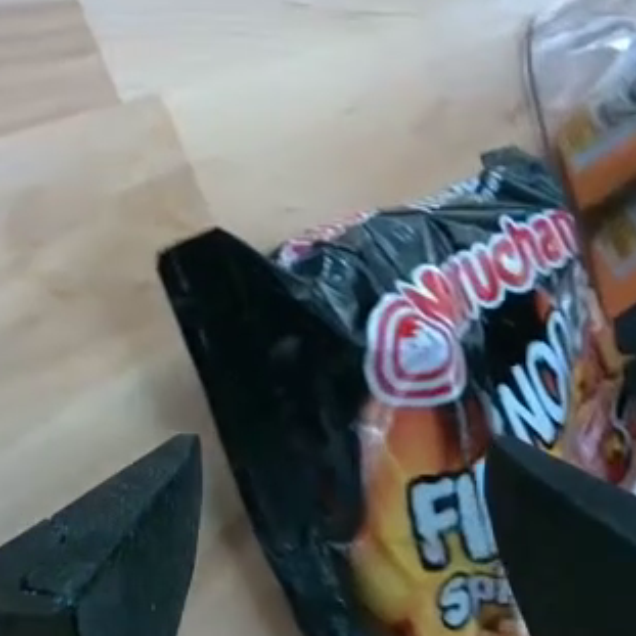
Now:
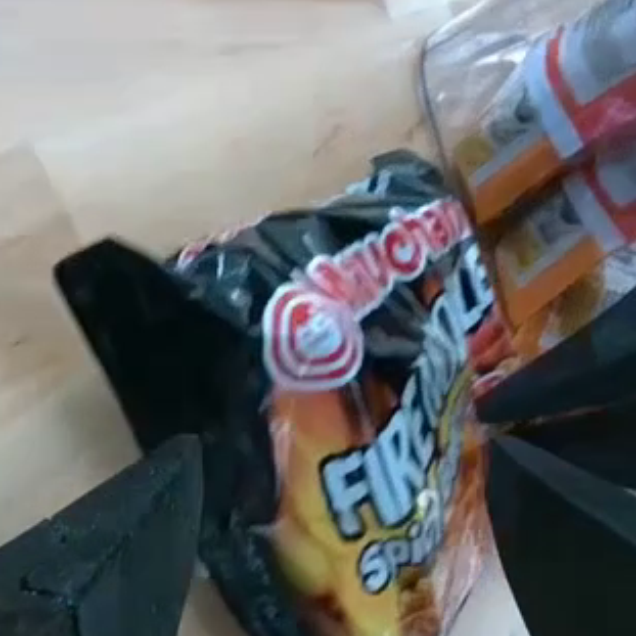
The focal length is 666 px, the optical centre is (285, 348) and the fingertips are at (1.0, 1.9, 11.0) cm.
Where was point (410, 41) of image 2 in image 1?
[517, 19]
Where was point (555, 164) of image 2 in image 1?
out of view
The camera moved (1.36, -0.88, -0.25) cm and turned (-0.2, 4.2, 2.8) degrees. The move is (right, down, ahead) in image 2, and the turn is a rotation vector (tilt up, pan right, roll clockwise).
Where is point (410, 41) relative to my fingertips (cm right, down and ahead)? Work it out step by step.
Match in image 1: (517, 19)
Lens distortion: small
Without the rotation = (517, 19) rotated by (0.2, -4.2, -2.8) degrees = (448, 14)
Shift in x = 448 - 410 = 38 px
Pixels from centre = 448 - 285 = 163 px
Depth = (focal length · move right - pixels from centre · move ahead) / shift = (666 · 1.36 - 163 · (-0.25)) / 38 = (905.76 - (-40.75)) / 38 = 946.51 / 38 = 24.9 cm
Right of the camera = (x - centre x) · depth / focal length = (410 - 285) · 24.9 / 666 = 4.7 cm
Down from the camera = (y - centre y) · depth / focal length = (41 - 348) · 24.9 / 666 = -11.5 cm
Offset = (right, down, depth) - fingertips = (4.7, -11.5, 24.9) - (1.0, 1.9, 11.0) = (3.7, -13.4, 13.9) cm
Between the fingers? no
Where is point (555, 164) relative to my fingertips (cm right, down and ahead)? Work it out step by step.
Match in image 1: out of view, so can't triangulate
Depth ≈ 22.7 cm
Right of the camera = (x - centre x) · depth / focal length = (555 - 285) · 22.7 / 666 = 9.2 cm
Down from the camera = (y - centre y) · depth / focal length = (164 - 348) · 22.7 / 666 = -6.3 cm
Offset = (right, down, depth) - fingertips = (9.2, -6.3, 22.7) - (1.0, 1.9, 11.0) = (8.2, -8.2, 11.7) cm
Between the fingers? no
